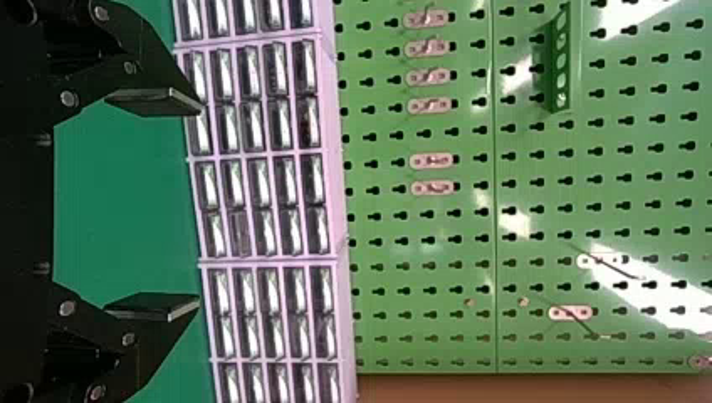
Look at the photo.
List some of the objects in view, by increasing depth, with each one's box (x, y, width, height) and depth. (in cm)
green pegboard: [55, 2, 160, 401], 43.0 cm
shiny metal part: [267, 99, 25, 50], 53.5 cm
shiny metal part: [242, 102, 23, 51], 53.7 cm
shiny metal part: [302, 154, 24, 51], 54.3 cm
shiny metal part: [249, 160, 21, 48], 54.9 cm
shiny metal part: [223, 161, 22, 47], 55.2 cm
purple plastic tray: [173, 0, 183, 403], 55.6 cm
shiny metal part: [255, 210, 22, 45], 55.7 cm
shiny metal part: [196, 163, 22, 47], 55.8 cm
shiny metal part: [205, 215, 22, 42], 56.6 cm
green pegboard: [336, 0, 376, 373], 65.3 cm

